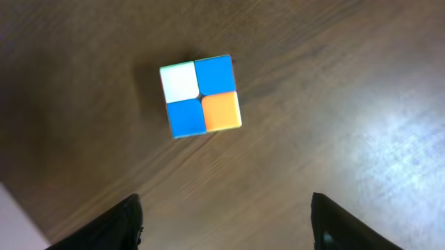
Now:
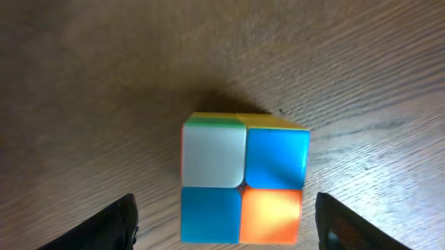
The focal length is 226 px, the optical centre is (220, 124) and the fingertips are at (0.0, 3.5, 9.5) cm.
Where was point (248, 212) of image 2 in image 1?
[207, 110]
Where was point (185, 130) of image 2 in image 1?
[161, 71]
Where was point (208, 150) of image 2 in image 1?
[175, 79]
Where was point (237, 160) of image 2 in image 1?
[193, 81]
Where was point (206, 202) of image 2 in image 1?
[182, 109]
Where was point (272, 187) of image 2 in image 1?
[217, 93]
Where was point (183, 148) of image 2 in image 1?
[162, 81]
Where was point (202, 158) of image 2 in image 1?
[173, 84]
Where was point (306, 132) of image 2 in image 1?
[227, 56]
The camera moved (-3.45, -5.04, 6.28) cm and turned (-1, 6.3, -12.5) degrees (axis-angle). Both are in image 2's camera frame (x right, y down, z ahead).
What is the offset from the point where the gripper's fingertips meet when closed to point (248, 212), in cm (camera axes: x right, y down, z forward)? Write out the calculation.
Match in image 1: (207, 110)
Lens distortion: small
Corrected for the turn = (207, 110) rotated by (1, -6.3, 12.5) degrees = (186, 101)
Parallax in y = 101 - 212 = -111 px
Pixels from centre = 101 - 124 = -23 px
Depth = (focal length * move down - pixels from centre * move ahead) / parallax = (226 * (-5.04) - (-23) * 6.28) / (-111) = (-1139.04 - (-144.44)) / (-111) = -994.6 / (-111) = 9.0 cm
Right of the camera = (x - centre x) * depth / focal length = (248 - 220) * 9.0 / 226 = 1.1 cm
Down from the camera = (y - centre y) * depth / focal length = (212 - 124) * 9.0 / 226 = 3.5 cm
Offset = (right, down, depth) - fingertips = (1.1, 3.5, 9.0) - (0.0, 3.5, 9.5) = (1.1, 0.0, -0.5) cm
If I closed now, would that point be between the fingertips? yes
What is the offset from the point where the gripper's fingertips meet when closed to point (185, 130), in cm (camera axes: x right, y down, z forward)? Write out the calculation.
Match in image 1: (161, 71)
Lens distortion: small
Corrected for the turn = (161, 71) rotated by (1, -6.3, 12.5) degrees = (147, 50)
Parallax in y = 50 - 130 = -80 px
Pixels from centre = 50 - 124 = -74 px
Depth = (focal length * move down - pixels from centre * move ahead) / parallax = (226 * (-5.04) - (-74) * 6.28) / (-80) = (-1139.04 - (-464.72)) / (-80) = -674.32 / (-80) = 8.4 cm
Right of the camera = (x - centre x) * depth / focal length = (185 - 220) * 8.4 / 226 = -1.3 cm
Down from the camera = (y - centre y) * depth / focal length = (130 - 124) * 8.4 / 226 = 0.2 cm
Offset = (right, down, depth) - fingertips = (-1.3, 0.2, 8.4) - (0.0, 3.5, 9.5) = (-1.3, -3.3, -1.1) cm
If I closed now, would that point be between the fingertips? no
